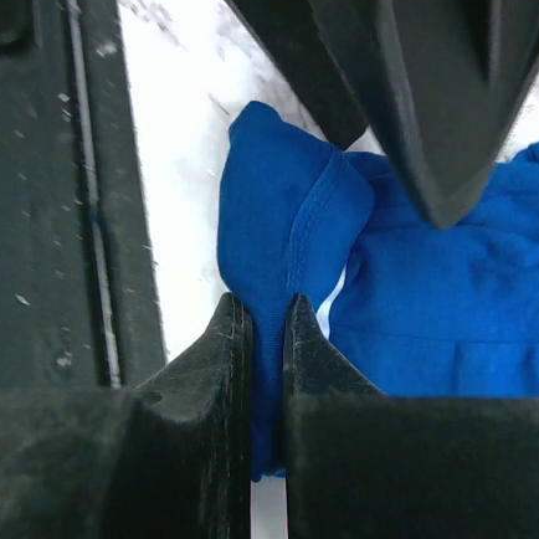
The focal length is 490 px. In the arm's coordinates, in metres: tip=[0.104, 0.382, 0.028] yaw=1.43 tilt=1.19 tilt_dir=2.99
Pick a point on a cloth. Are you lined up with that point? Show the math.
Cloth: at (467, 309)
Where the gripper would land if lowered straight down: (274, 308)
Gap right in the picture ~ 0.062 m
Gap up in the picture ~ 0.000 m
Picture right, in the arm's axes = (cos(yaw), sin(yaw)) = (cos(1.43), sin(1.43)) = (0.140, 0.990)
Picture up, in the arm's axes = (-sin(yaw), cos(yaw)) = (-0.990, 0.140)
Move = gap right * picture right + gap up * picture up = 0.062 * (0.140, 0.990) + 0.000 * (-0.990, 0.140) = (0.009, 0.061) m
Target = tip + move = (0.104, 0.382) + (0.009, 0.061) = (0.113, 0.443) m
Distance to move = sqrt(0.009**2 + 0.061**2) = 0.062 m
Lined up (within 0.02 m)? 0.062 >= 0.02, so no
